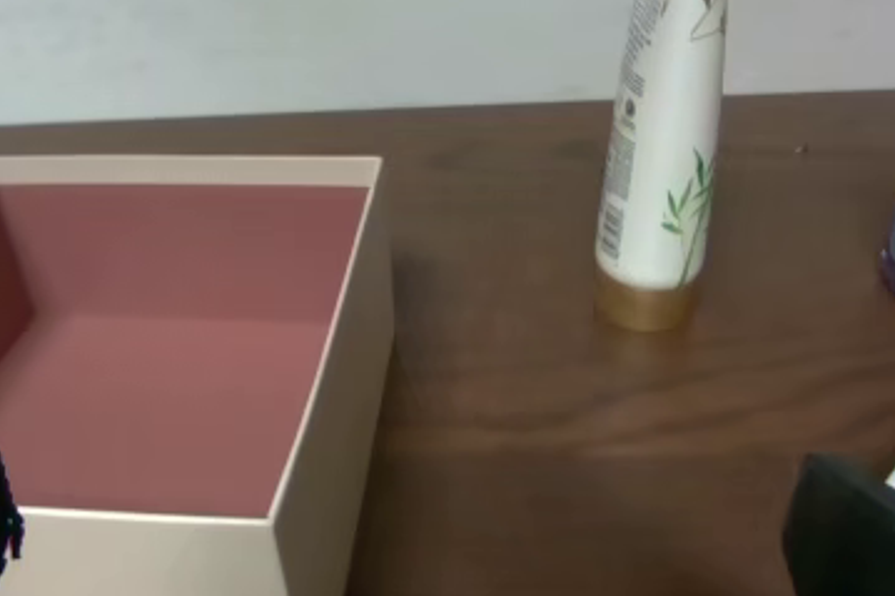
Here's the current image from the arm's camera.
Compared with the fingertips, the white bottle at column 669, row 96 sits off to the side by 0.109 m to the right.
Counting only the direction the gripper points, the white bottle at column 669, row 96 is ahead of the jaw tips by 0.237 m.
